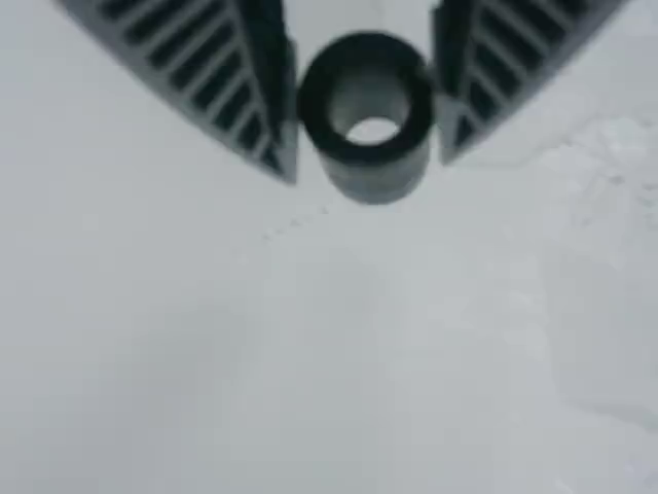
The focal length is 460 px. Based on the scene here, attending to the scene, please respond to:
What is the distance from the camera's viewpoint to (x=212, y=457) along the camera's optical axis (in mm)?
203

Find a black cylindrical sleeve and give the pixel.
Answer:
(365, 119)

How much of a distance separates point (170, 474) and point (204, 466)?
0.02m

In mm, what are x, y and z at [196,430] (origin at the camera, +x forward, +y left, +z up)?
(204, 63, -80)

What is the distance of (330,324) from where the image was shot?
0.21 metres

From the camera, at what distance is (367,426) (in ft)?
0.65

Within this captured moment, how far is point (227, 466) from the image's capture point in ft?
0.66

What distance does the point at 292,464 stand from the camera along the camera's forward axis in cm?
19.9

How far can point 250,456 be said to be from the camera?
0.20 metres

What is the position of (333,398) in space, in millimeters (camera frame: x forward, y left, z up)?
(201, 3, -66)

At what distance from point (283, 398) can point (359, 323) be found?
46mm

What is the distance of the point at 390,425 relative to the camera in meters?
0.20

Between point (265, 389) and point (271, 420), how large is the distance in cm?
1.3

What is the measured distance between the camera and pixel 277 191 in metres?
0.21

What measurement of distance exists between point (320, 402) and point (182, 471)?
0.221 ft
